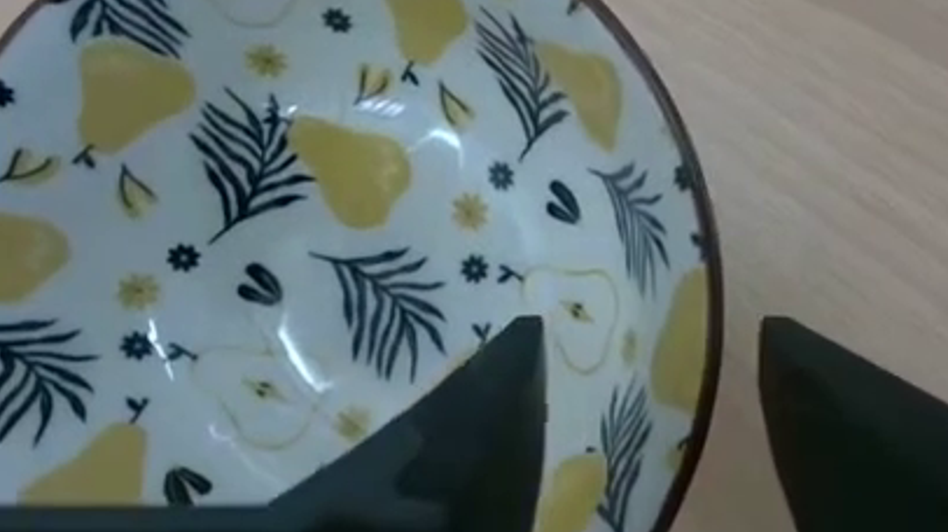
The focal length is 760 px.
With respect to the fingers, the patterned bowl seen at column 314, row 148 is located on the left.
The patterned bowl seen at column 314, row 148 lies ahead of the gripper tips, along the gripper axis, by 46 millimetres.
